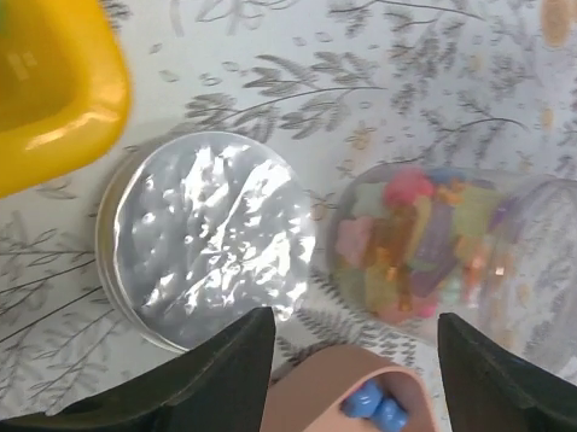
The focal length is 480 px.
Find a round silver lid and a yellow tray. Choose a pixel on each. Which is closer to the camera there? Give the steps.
Round silver lid: at (205, 227), depth: about 17.7 cm
Yellow tray: at (56, 80), depth: about 10.3 cm
Compare the depths: 10.3 < 17.7
Closer: yellow tray
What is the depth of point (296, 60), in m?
0.201
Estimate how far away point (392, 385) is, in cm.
25.2
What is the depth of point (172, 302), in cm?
17.4
